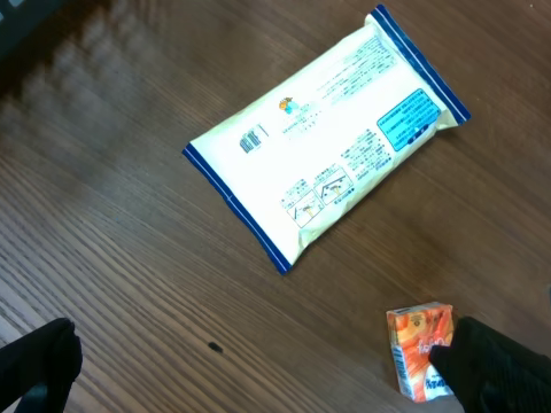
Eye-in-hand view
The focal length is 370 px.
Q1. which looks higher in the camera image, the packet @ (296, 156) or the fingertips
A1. the packet @ (296, 156)

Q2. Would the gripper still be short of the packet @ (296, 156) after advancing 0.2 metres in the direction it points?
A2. yes

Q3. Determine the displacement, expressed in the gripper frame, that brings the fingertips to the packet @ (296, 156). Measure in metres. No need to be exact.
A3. right 0.03, down 0.03 and forward 0.24

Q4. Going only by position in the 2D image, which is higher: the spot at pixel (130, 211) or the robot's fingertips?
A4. the spot at pixel (130, 211)

